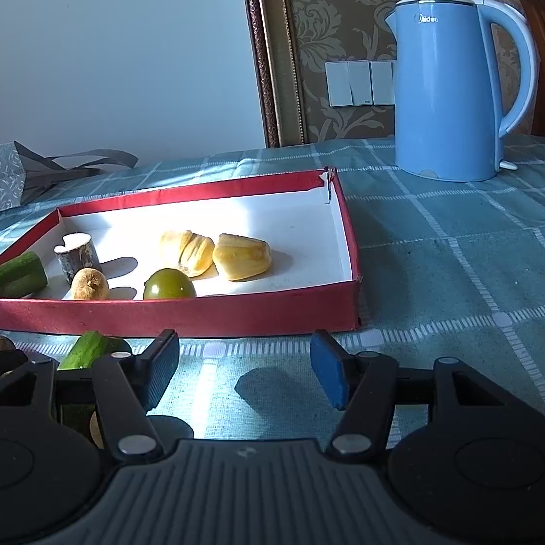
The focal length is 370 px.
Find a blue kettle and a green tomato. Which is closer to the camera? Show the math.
Blue kettle: pixel (450, 121), depth ≈ 36.6 cm
Green tomato: pixel (168, 282), depth ≈ 21.5 cm
Compare the depths: 21.5 < 36.6
Answer: green tomato
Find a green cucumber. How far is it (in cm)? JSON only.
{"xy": [18, 278], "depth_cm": 25.7}
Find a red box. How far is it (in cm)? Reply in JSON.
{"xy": [298, 214], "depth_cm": 34.0}
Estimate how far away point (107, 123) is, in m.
0.744
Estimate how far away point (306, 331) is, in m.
0.201
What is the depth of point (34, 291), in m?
0.277
